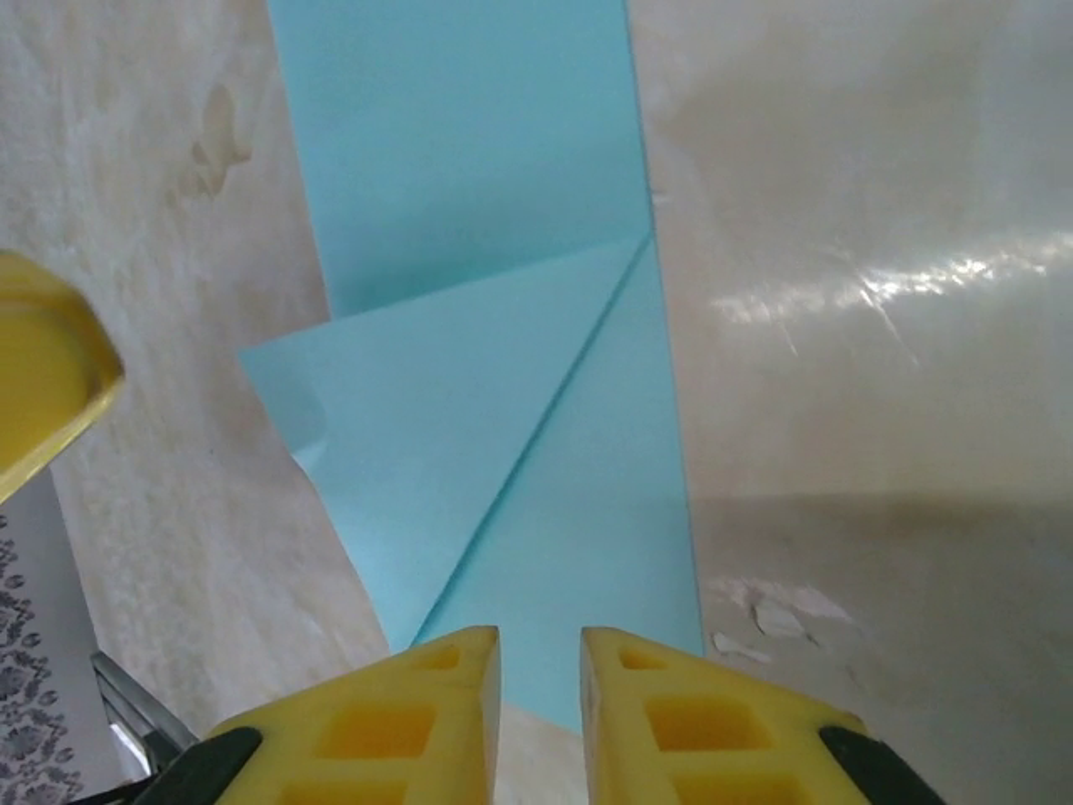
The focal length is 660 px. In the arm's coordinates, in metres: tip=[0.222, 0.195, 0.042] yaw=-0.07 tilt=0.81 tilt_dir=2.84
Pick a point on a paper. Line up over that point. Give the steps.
Paper: at (478, 418)
Where the gripper would land: (676, 571)
Error right in the image ≈ -0.051 m
Error up in the image ≈ 0.017 m
Image right, in the arm's axes = (cos(yaw), sin(yaw)) = (cos(-0.07), sin(-0.07)) = (0.998, -0.070)
Image up, in the arm's axes = (-sin(yaw), cos(yaw)) = (0.070, 0.998)
Move = error right · image right + error up · image up = -0.051 · (0.998, -0.070) + 0.017 · (0.070, 0.998) = (-0.050, 0.021) m
New position = tip + move = (0.222, 0.195) + (-0.050, 0.021) = (0.172, 0.216) m
Length of the move = √((-0.050)² + 0.021²) = 0.054 m
Already lined up (within 0.02 m)? 0.054 ≥ 0.02, so no
